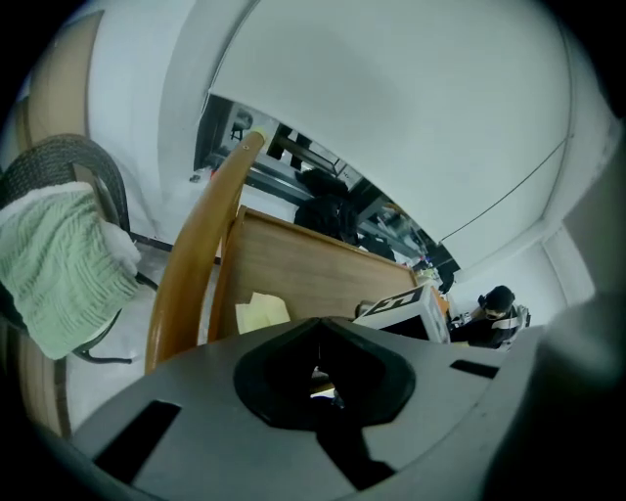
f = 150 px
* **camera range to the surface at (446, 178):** 23.0 inches
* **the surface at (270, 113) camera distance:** 14.6 inches
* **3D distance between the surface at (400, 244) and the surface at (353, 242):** 31.2 inches
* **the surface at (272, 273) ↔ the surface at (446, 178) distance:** 36.5 inches
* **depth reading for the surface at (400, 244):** 53.9 inches
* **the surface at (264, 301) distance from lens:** 7.9 inches
